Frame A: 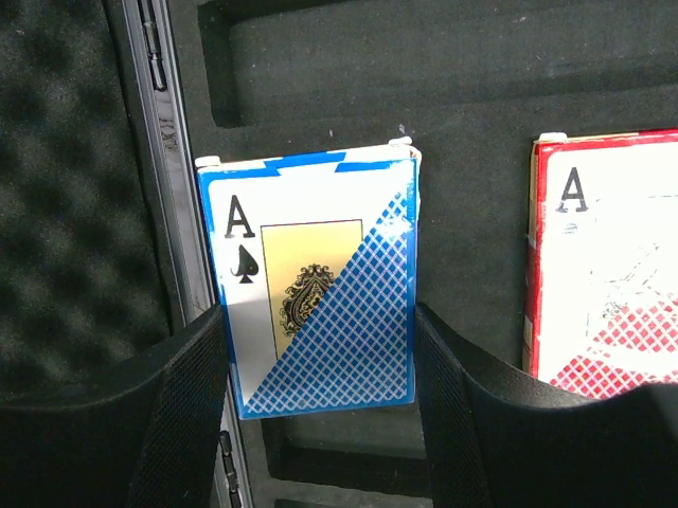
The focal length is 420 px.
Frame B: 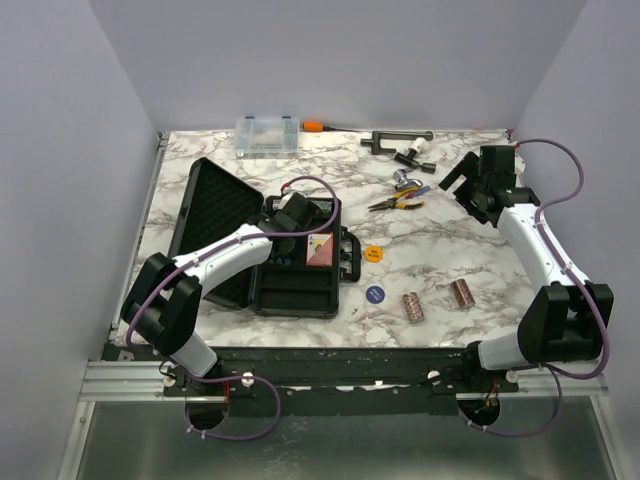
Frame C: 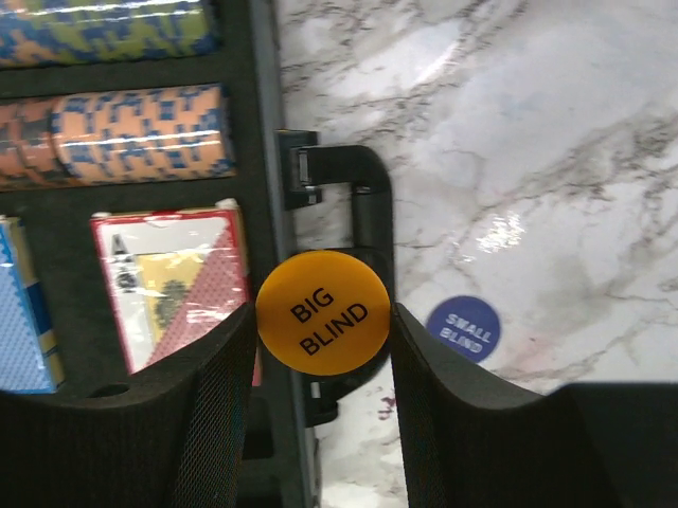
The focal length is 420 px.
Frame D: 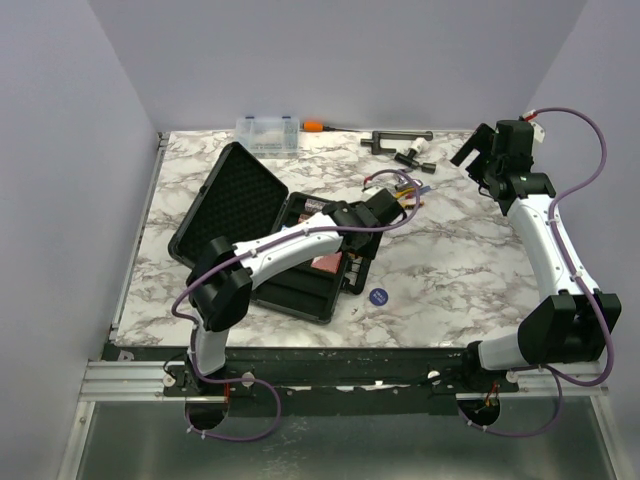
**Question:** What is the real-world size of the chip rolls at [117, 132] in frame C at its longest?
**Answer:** 7.1 centimeters

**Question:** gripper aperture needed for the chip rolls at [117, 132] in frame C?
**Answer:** 3.7 centimeters

